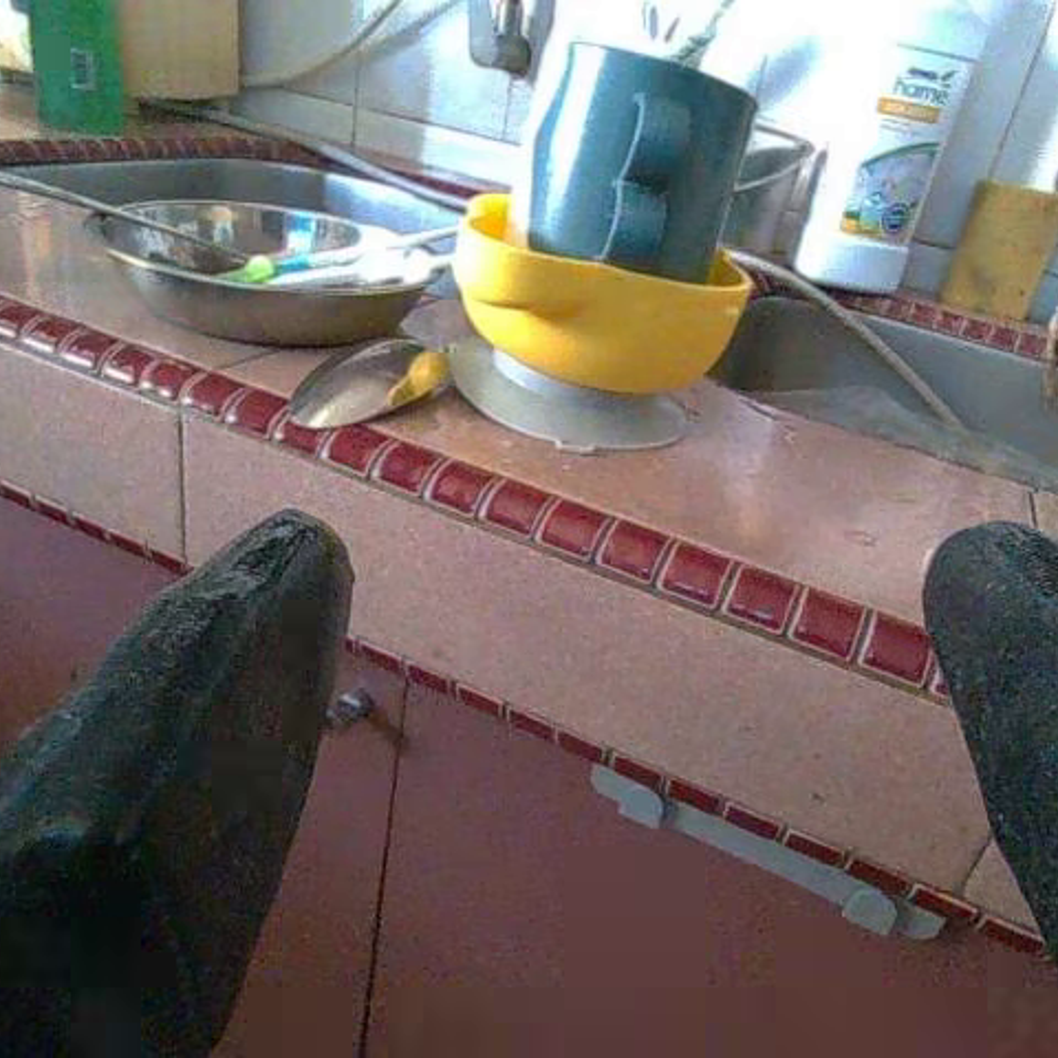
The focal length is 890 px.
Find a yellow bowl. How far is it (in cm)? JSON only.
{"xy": [596, 325], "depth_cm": 28.5}
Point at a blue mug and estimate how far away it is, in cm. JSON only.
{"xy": [640, 142], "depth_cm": 26.1}
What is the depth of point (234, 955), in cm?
6.9
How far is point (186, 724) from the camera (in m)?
0.062
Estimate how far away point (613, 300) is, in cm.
28.0
